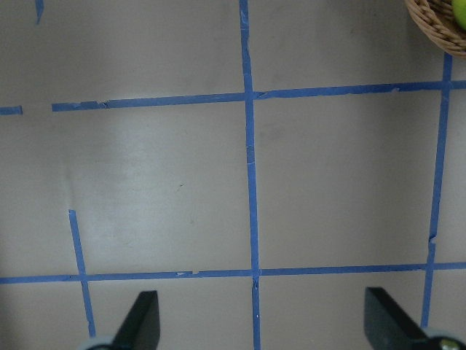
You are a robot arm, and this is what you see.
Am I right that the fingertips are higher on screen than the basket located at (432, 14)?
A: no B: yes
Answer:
A
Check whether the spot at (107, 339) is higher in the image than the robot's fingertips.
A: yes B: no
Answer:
B
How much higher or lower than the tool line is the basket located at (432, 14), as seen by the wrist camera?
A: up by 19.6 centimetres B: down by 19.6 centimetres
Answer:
A
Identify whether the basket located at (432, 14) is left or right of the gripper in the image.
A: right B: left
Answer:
A
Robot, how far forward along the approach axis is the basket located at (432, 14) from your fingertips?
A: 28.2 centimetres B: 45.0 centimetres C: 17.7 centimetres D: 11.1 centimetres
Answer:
C
